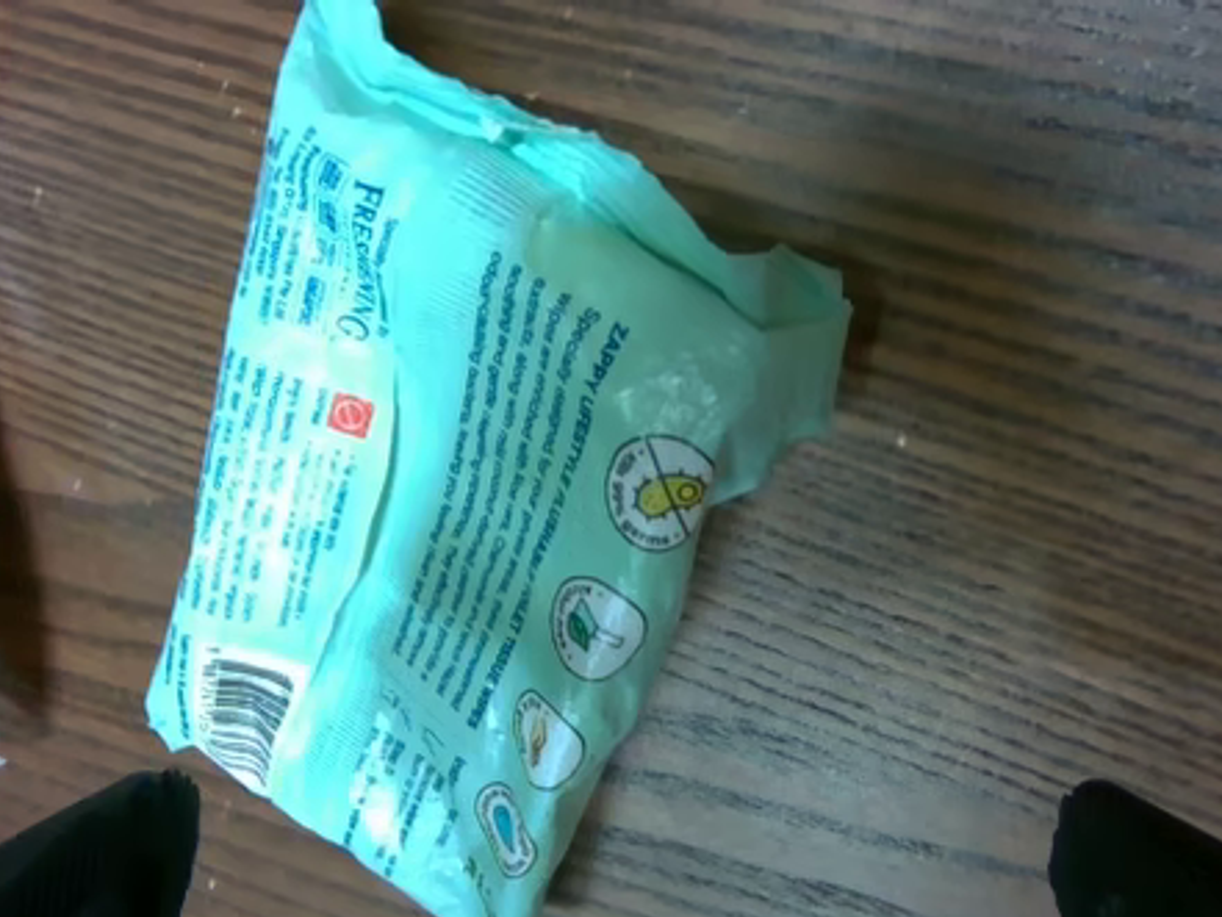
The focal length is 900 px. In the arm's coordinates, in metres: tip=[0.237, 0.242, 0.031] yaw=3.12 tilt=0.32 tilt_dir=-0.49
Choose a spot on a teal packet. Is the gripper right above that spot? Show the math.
Teal packet: at (522, 375)
Spot straight below the gripper: (708, 661)
Error right in the image ~ -0.016 m
Error up in the image ~ 0.046 m
Image right, in the arm's axes = (cos(yaw), sin(yaw)) = (cos(3.12), sin(3.12)) = (-1.000, 0.022)
Image up, in the arm's axes = (-sin(yaw), cos(yaw)) = (-0.022, -1.000)
Move = error right * image right + error up * image up = -0.016 * (-1.000, 0.022) + 0.046 * (-0.022, -1.000) = (0.015, -0.046) m
Goal = tip + move = (0.237, 0.242) + (0.015, -0.046) = (0.252, 0.196) m
Distance to move = sqrt(0.015**2 + (-0.046)**2) = 0.048 m
Lined up (within 0.02 m)? 0.048 >= 0.02, so no
